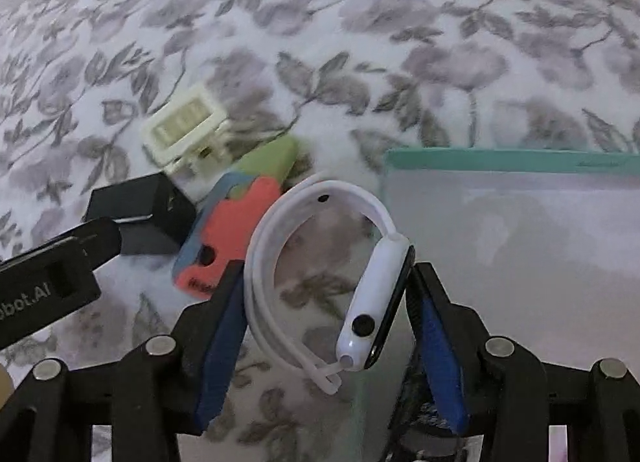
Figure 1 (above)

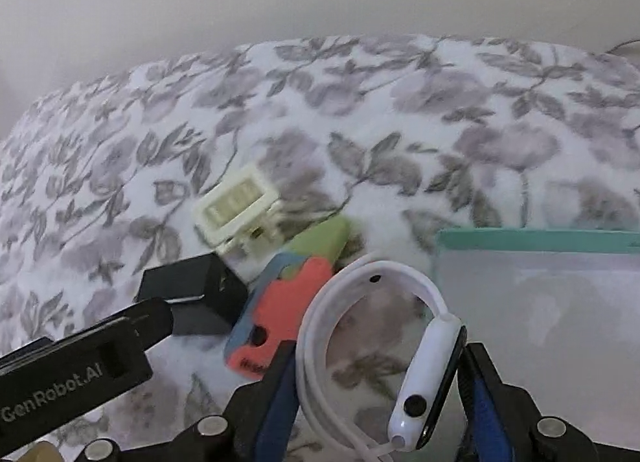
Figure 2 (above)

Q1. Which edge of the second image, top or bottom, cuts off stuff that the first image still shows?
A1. Bottom

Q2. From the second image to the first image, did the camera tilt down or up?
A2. Down

